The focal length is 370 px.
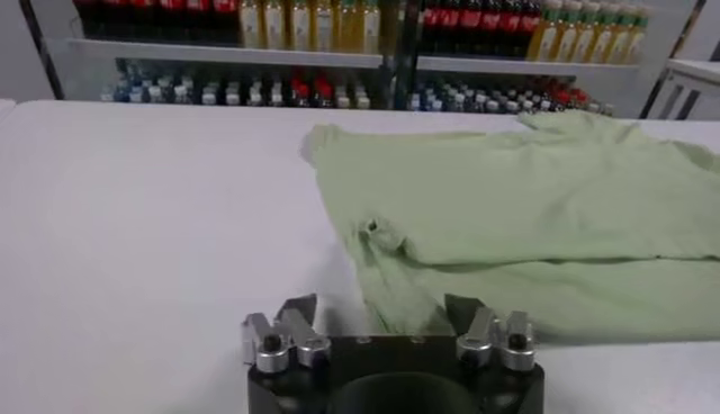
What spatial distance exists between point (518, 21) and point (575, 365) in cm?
128.4

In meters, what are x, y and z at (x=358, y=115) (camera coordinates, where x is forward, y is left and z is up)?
(0.531, 0.003, 0.139)

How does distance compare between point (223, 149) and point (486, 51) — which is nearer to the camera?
point (223, 149)

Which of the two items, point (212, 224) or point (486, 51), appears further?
point (486, 51)

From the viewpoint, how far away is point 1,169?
1.115 ft

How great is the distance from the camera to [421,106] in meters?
1.35

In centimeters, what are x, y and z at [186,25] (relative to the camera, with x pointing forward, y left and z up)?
(106.0, 50.1, 54.0)

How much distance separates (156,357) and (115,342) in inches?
1.11

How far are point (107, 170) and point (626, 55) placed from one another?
1652mm

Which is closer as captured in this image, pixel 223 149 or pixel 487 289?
pixel 487 289

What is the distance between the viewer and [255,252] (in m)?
0.28

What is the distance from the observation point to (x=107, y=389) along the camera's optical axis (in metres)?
0.19

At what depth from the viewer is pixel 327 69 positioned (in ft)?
4.51

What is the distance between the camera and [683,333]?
25.3 cm

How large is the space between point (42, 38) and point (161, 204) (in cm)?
98.7

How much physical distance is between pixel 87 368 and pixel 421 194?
29.1 centimetres

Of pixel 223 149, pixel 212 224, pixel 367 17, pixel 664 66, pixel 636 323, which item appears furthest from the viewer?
pixel 664 66

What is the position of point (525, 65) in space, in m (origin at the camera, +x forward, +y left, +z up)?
(1.266, -0.569, 0.505)

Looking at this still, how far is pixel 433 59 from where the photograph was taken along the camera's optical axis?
1193 mm

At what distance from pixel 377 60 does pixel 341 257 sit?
1.02m

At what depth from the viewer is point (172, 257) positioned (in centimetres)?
27.1

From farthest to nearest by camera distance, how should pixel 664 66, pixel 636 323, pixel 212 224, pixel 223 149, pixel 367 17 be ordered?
pixel 664 66
pixel 367 17
pixel 223 149
pixel 212 224
pixel 636 323

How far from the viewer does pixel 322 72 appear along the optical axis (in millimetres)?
1352
